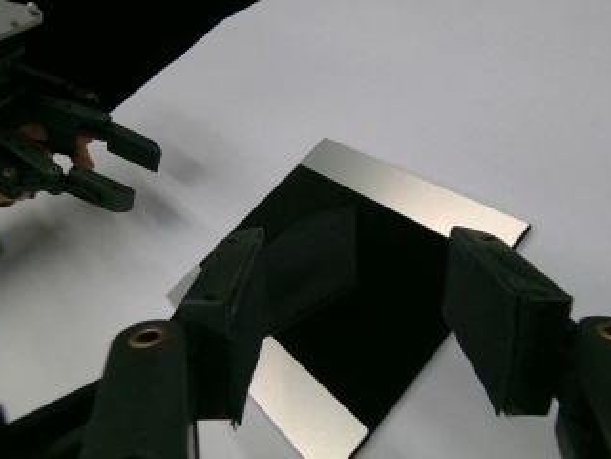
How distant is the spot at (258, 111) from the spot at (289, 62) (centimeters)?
Around 7.0 centimeters.

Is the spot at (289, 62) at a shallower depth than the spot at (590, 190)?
No.

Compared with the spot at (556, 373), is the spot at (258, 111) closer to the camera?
No.

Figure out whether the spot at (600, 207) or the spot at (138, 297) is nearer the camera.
The spot at (600, 207).

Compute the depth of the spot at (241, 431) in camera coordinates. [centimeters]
Around 20.9 centimeters.

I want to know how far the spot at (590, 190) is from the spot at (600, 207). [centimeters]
Around 1.2 centimeters.

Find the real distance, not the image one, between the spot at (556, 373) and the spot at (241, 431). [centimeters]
Around 17.5 centimeters.

